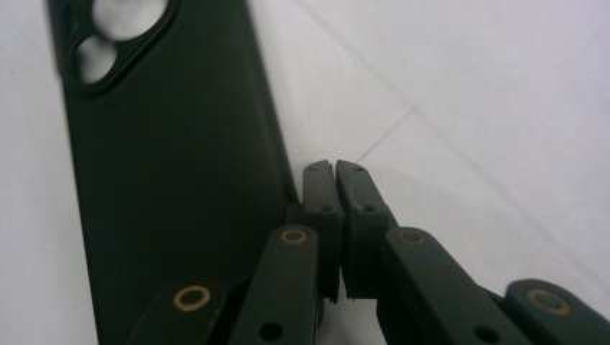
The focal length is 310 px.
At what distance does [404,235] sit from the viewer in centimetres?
7.1

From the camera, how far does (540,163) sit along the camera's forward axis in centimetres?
10.7

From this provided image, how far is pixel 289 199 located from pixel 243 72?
0.142 ft

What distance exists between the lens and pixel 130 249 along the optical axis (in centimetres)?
9.9

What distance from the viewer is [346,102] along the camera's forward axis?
11.6 cm

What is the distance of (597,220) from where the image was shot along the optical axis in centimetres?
10.3

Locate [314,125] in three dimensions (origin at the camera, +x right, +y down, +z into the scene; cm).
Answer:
(0.4, -1.7, 11.6)

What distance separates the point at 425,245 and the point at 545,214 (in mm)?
67

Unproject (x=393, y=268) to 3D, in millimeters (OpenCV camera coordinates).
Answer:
(18, 20, 64)

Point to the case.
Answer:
[173, 178]

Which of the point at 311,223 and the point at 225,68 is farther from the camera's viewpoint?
the point at 225,68

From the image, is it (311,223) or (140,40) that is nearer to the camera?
(311,223)

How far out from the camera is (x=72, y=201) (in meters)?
0.123

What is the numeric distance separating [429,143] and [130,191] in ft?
0.338

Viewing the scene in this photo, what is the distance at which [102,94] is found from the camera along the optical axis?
0.355ft

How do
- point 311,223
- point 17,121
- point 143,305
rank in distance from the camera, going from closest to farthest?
1. point 311,223
2. point 143,305
3. point 17,121

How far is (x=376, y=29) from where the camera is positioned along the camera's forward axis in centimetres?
11.8

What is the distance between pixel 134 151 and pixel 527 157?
0.133 meters
